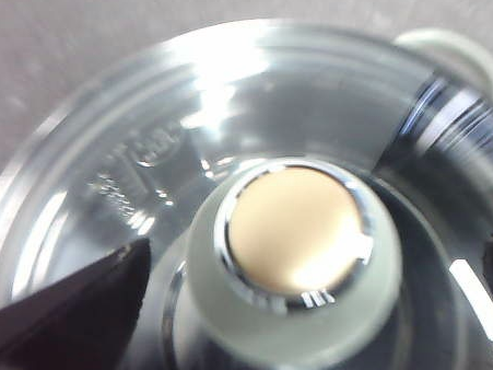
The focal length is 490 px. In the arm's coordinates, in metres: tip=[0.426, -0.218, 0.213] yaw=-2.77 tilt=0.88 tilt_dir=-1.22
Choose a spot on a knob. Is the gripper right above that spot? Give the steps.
Knob: at (293, 266)
Where the gripper would land: (318, 265)
Offset right in the picture ≈ -0.007 m
Offset up in the picture ≈ -0.001 m
Picture right, in the arm's axes = (cos(yaw), sin(yaw)) = (cos(-2.77), sin(-2.77)) = (-0.932, -0.363)
Picture up, in the arm's axes = (-sin(yaw), cos(yaw)) = (0.363, -0.932)
Move = offset right × picture right + offset up × picture up = -0.007 × (-0.932, -0.363) + (-0.001) × (0.363, -0.932) = (0.006, 0.003) m
New position = tip + move = (0.426, -0.218) + (0.006, 0.003) = (0.432, -0.215) m
Length of the move = √(0.006² + 0.003²) = 0.007 m
Lined up (within 0.02 m)? 0.007 < 0.02, so yes
